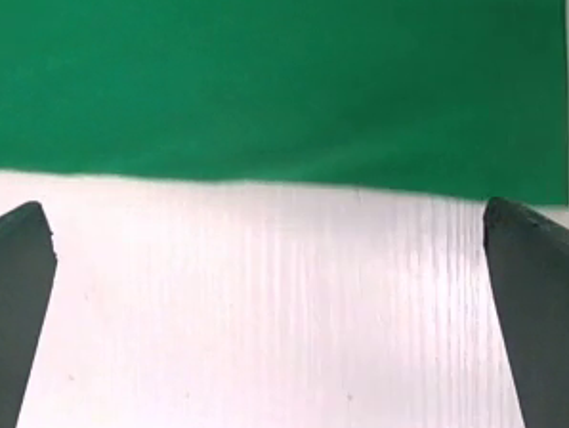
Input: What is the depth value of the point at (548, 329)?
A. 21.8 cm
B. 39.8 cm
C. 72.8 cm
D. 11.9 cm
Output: D
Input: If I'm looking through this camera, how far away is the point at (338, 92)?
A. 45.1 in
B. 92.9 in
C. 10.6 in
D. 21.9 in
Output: C
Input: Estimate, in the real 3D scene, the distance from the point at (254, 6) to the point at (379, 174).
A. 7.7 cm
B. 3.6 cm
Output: A
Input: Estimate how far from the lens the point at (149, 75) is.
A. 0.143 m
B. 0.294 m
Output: B
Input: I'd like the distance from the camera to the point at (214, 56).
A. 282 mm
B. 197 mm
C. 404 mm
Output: A
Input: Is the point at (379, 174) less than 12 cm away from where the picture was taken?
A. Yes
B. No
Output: B
